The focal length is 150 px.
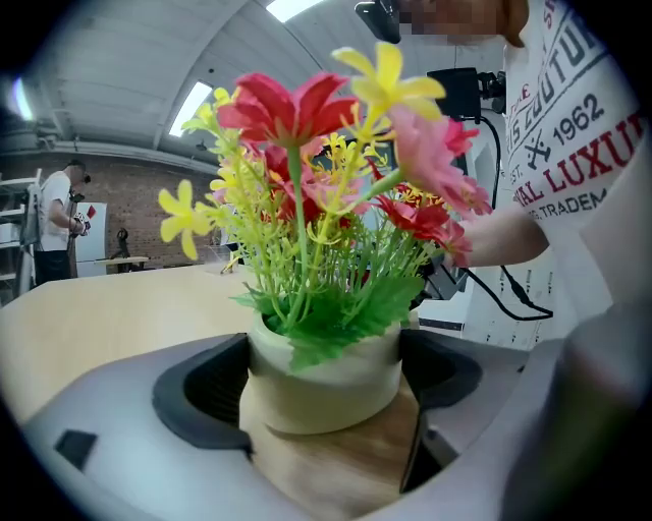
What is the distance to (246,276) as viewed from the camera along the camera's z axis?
56.8 centimetres

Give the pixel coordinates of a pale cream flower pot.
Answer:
(324, 387)

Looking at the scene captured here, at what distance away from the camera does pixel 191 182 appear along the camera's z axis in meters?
2.590

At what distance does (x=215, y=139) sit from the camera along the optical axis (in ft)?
7.267
